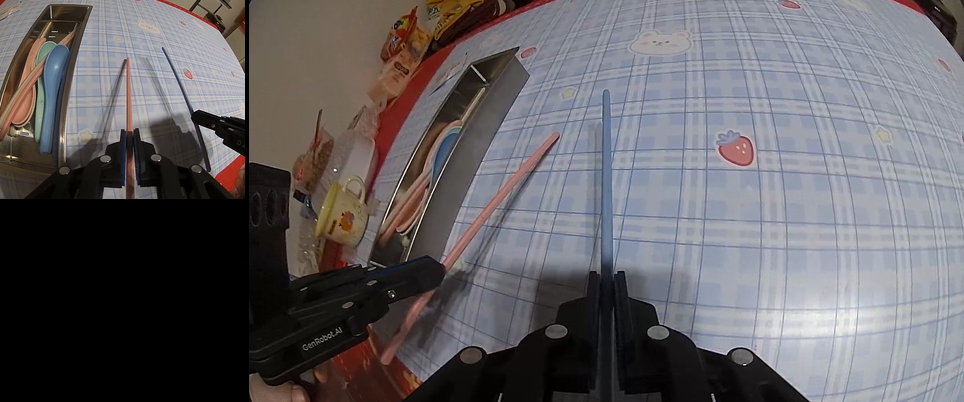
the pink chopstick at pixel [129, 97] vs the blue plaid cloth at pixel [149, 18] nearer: the pink chopstick
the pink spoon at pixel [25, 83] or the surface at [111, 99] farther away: the surface at [111, 99]
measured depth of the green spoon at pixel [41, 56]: 0.153 m
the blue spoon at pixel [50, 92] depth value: 0.142 m
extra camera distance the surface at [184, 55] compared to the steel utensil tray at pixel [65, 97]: 0.155 m
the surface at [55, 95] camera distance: 0.146 m
